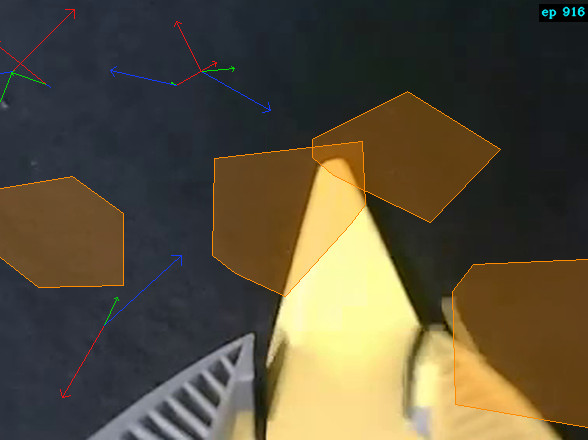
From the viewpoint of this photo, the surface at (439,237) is 11.4 centimeters away.
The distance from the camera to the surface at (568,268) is 11.3 centimeters.
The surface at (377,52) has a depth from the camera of 10.9 centimeters.
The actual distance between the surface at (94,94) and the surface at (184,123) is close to 1.5 centimeters.
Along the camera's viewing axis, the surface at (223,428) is 10.3 centimeters out.
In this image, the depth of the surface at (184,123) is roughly 11.5 centimeters.
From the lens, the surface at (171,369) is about 12.8 centimeters away.
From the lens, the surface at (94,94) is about 11.5 centimeters away.
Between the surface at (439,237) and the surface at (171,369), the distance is 5.4 centimeters.
